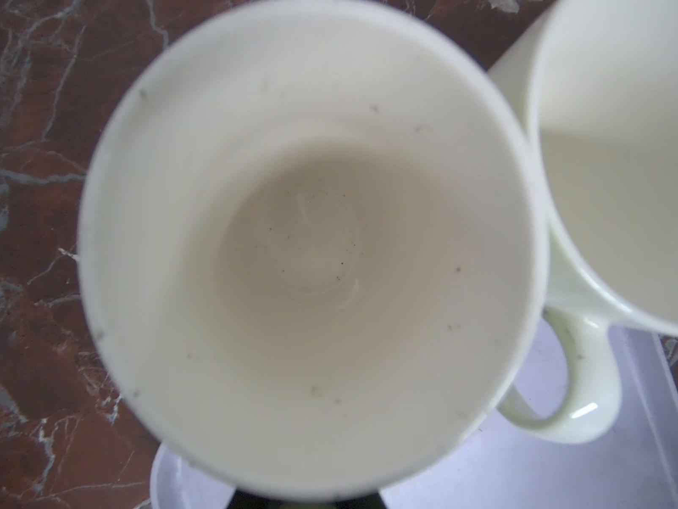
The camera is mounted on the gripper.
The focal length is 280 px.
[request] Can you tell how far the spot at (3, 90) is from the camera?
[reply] The depth is 13.4 centimetres.
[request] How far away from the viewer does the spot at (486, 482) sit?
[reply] Somewhere near 16.4 centimetres.
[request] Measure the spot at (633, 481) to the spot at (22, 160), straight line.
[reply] roughly 37.2 centimetres
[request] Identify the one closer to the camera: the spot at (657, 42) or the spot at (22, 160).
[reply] That would be the spot at (657, 42).
